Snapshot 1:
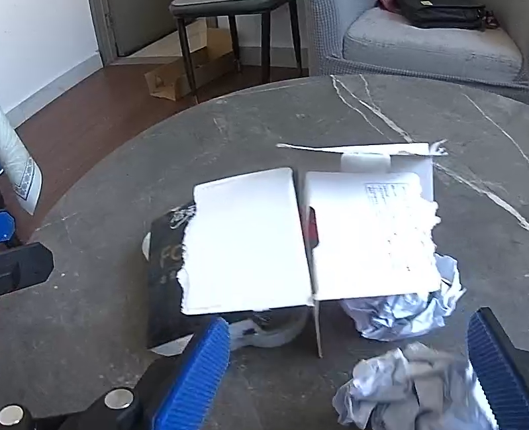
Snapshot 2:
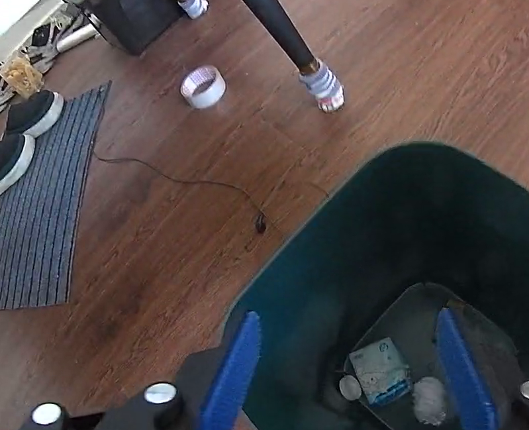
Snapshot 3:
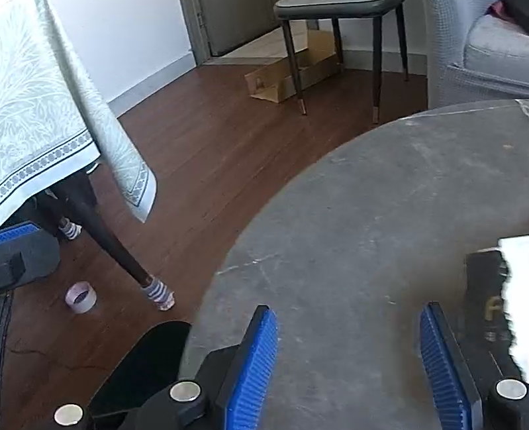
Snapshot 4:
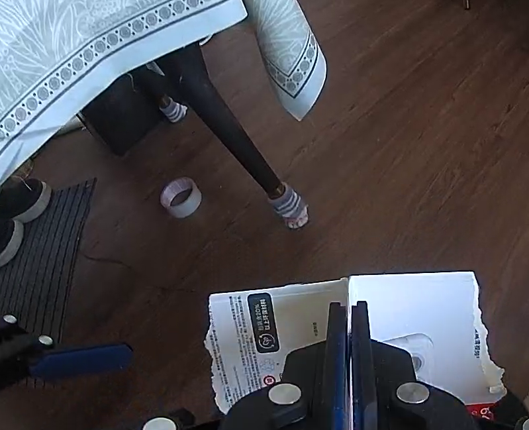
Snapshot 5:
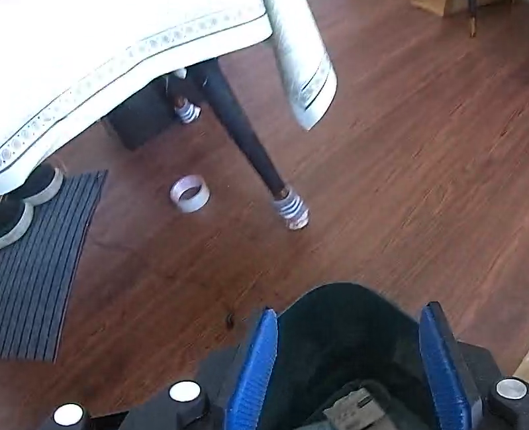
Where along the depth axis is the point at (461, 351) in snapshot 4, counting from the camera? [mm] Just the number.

116

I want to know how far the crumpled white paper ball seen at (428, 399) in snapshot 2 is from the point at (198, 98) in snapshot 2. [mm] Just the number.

641

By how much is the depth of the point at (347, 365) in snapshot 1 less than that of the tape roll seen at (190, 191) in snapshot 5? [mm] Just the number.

760

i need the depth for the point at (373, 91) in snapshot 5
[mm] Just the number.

1026

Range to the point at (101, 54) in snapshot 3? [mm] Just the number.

1851

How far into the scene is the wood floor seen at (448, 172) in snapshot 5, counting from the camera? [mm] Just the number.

789

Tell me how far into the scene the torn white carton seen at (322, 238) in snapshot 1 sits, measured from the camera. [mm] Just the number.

161

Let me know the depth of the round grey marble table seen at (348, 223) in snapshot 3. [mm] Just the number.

244

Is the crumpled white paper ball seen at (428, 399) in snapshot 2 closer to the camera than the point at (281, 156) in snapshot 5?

yes

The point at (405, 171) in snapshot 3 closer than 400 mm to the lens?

yes

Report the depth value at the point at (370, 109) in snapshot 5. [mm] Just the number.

981

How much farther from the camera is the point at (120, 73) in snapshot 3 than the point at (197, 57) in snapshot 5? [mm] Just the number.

1568

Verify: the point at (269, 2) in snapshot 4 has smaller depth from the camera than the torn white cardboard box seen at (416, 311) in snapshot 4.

no

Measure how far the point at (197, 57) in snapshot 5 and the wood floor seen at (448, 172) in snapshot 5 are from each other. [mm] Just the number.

599

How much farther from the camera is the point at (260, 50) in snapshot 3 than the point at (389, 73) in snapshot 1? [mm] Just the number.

1312

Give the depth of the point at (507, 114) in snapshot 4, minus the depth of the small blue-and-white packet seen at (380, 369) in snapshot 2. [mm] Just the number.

304

